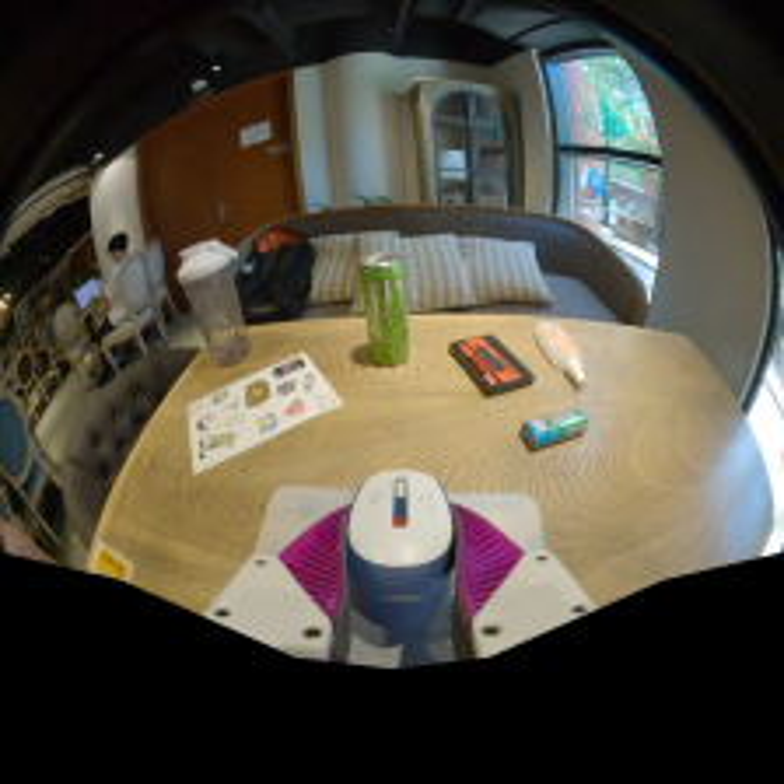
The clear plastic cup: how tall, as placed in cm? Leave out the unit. 19.9
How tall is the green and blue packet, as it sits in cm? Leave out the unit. 2.1
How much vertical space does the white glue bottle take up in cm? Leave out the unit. 2.1
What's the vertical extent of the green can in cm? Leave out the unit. 14.7
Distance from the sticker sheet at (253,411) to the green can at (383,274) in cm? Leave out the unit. 24.7
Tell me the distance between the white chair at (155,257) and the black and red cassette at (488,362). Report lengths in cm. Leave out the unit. 345.7
